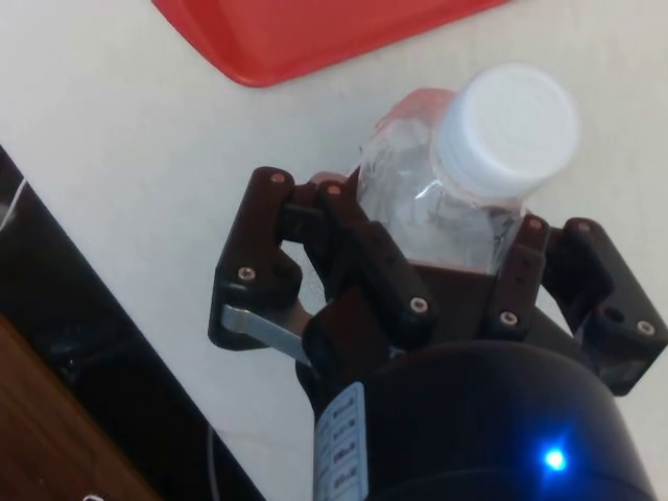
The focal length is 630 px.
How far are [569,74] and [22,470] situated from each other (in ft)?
2.925

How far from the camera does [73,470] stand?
0.889m

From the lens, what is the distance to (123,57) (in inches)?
18.07

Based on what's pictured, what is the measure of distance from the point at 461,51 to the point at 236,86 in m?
0.159

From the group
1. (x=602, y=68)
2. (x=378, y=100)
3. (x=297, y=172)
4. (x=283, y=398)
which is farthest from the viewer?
(x=283, y=398)

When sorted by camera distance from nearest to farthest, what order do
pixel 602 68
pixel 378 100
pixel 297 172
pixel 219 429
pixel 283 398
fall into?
pixel 602 68 < pixel 378 100 < pixel 297 172 < pixel 283 398 < pixel 219 429

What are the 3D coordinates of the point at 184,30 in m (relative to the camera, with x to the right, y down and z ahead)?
(-0.097, -0.148, 0.410)

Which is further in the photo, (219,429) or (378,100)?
(219,429)

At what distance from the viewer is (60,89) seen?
0.484m

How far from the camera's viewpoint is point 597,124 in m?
0.425

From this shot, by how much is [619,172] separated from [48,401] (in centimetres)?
70.1

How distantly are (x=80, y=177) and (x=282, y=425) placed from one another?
330 mm

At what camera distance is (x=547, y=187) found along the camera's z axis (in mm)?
458

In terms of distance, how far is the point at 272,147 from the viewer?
48.1 cm

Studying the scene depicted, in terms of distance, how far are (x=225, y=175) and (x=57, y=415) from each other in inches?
19.23

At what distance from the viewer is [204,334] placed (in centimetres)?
62.2

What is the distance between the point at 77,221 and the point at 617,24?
44.7cm

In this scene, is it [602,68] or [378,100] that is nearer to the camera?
[602,68]

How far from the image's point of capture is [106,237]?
1.861ft

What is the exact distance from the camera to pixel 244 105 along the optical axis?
1.522 feet

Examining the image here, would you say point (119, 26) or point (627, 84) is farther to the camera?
point (119, 26)

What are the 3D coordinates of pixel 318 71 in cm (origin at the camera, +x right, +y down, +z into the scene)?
(-1.2, -13.1, 43.8)

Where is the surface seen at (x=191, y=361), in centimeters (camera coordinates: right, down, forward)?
(-14.7, 10.2, 65.0)
